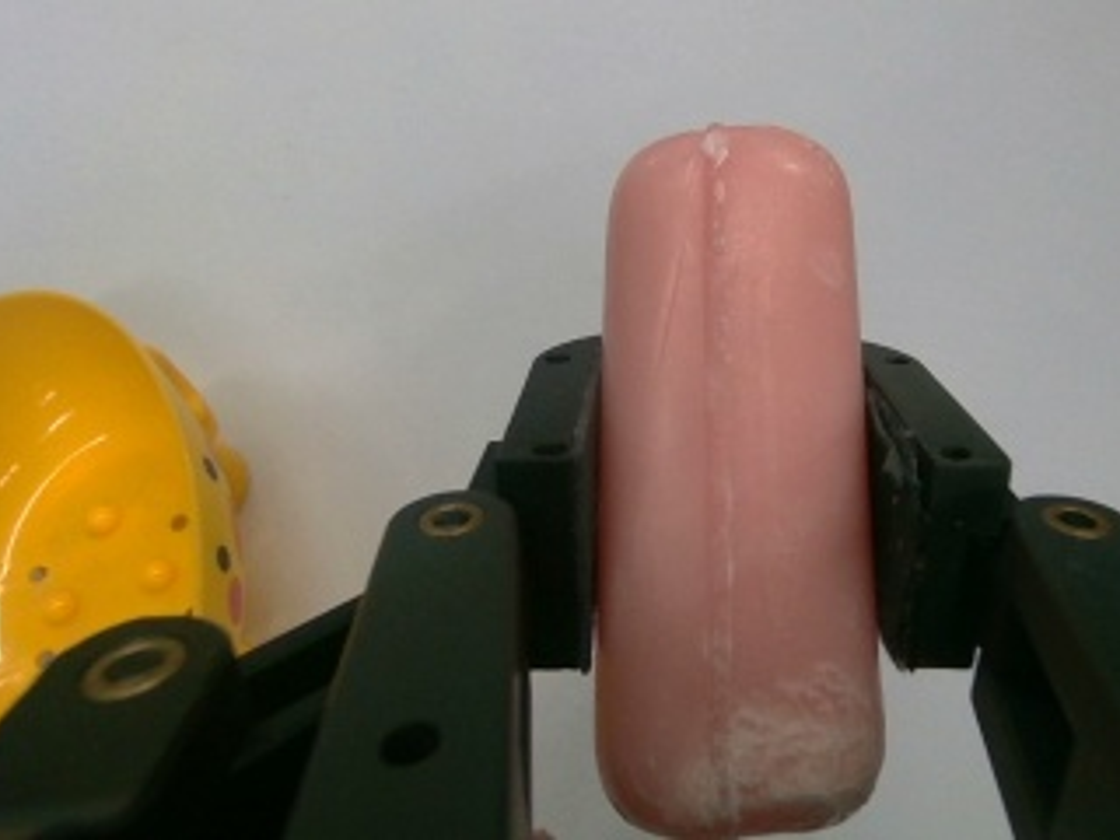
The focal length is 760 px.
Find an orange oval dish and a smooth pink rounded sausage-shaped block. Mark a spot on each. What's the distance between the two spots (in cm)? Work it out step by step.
Orange oval dish: at (85, 477), depth ~ 18.4 cm
Smooth pink rounded sausage-shaped block: at (736, 659), depth ~ 8.0 cm
Gap in the image plane ~ 15.0 cm
Depth gap = 18.4 - 8.0 = 10.4 cm
Total distance = sqrt(gap in the image plane**2 + depth gap**2) = sqrt(15.0**2 + 10.4**2) = 18.3 cm
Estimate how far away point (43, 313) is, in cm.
17.2
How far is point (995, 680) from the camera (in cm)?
7.8
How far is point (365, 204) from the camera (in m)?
0.25
